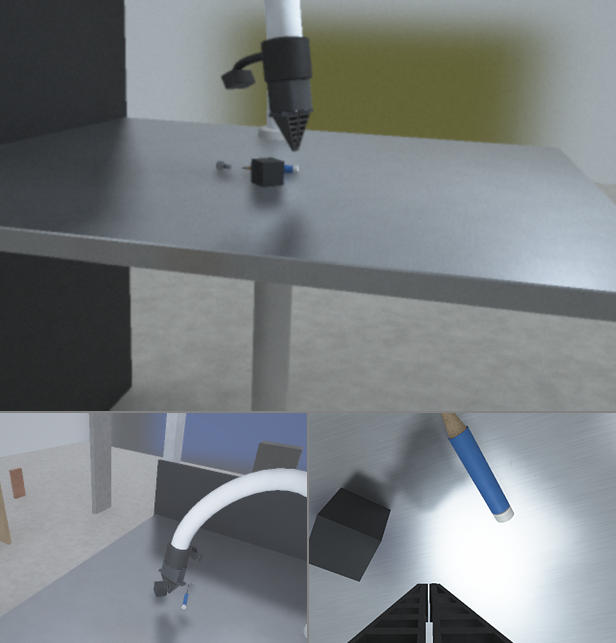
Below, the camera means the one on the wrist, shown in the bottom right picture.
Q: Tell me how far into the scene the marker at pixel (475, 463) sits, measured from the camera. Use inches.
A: The marker at pixel (475, 463) sits about 5.0 in away.
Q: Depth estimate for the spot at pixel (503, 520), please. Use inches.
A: Looks like 6.0 in.
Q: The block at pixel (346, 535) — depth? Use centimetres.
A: The block at pixel (346, 535) sits about 11.3 cm away.
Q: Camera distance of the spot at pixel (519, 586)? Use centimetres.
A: Approximately 20.9 cm.
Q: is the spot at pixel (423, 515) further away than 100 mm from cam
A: yes
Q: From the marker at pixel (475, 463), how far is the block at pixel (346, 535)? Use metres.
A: Around 0.083 m, point to point.
